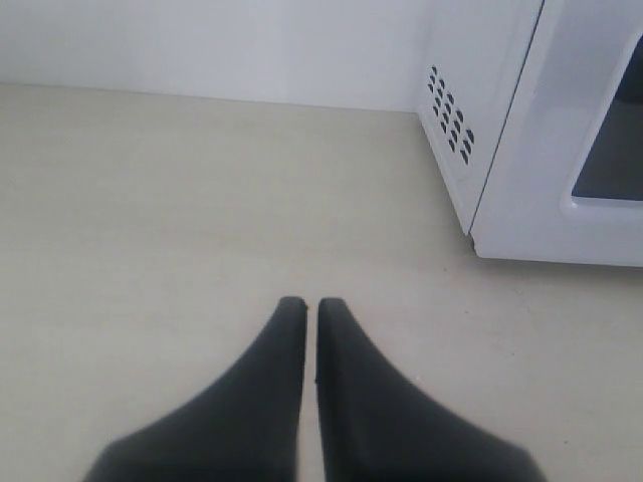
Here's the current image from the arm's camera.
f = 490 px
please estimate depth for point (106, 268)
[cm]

Maybe 38.3 centimeters.

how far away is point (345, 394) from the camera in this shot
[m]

It's about 0.074 meters away.

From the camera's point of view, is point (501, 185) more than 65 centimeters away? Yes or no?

No

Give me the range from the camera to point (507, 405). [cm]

About 30.4 centimeters from the camera.

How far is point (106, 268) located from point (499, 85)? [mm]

That's roughly 323 millimeters.

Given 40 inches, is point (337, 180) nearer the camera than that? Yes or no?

Yes

